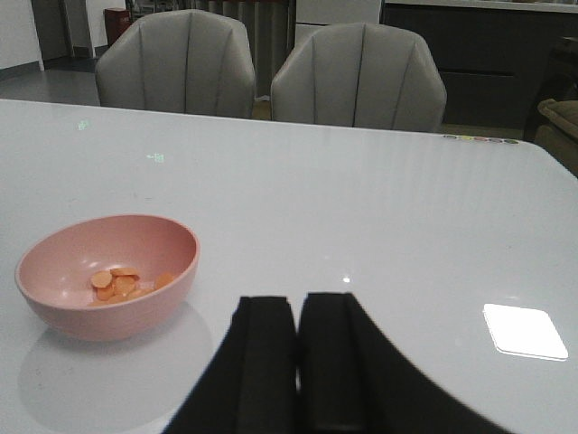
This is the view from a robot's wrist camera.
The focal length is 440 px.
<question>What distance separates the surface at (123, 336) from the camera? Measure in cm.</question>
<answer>Depth: 32.0 cm.</answer>
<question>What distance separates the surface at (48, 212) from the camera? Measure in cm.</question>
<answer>Depth: 52.9 cm.</answer>
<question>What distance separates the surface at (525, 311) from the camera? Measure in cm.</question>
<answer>Depth: 39.9 cm.</answer>
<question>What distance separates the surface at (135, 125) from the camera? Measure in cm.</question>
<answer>Depth: 84.8 cm.</answer>
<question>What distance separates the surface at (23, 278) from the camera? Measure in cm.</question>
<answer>Depth: 32.1 cm.</answer>
